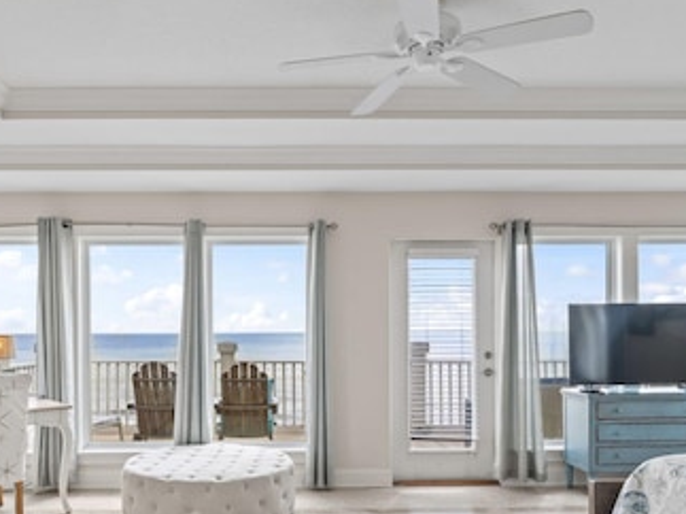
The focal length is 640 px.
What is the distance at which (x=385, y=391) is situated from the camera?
17.2ft

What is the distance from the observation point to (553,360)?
558 centimetres

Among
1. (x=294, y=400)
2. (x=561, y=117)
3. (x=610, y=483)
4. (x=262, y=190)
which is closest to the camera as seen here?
(x=610, y=483)

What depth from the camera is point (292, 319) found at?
541 centimetres

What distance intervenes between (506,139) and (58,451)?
4.02m

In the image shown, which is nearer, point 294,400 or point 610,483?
point 610,483

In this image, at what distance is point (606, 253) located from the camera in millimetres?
5726

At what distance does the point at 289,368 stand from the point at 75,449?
2255 mm

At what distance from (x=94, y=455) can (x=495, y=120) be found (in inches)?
152

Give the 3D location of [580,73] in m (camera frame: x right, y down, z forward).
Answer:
(1.29, -0.99, 3.84)

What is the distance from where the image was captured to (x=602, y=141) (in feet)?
15.3

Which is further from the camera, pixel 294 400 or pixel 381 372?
pixel 294 400

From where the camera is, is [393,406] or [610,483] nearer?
[610,483]

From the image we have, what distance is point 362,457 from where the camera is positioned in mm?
5161

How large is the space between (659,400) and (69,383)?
4.50m

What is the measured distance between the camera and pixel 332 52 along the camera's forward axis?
3.37 metres

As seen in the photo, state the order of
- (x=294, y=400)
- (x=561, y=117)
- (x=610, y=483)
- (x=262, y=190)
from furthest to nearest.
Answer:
(x=294, y=400) > (x=262, y=190) > (x=561, y=117) > (x=610, y=483)

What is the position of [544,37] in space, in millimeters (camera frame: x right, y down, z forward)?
(744, -815, 2627)

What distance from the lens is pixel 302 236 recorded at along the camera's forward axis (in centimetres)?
532

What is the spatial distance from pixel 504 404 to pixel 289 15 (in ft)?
11.7

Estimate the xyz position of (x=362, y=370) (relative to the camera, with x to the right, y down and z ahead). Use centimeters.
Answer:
(14, 94, 523)

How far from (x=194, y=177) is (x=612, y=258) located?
3536mm

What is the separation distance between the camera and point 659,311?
17.2 ft
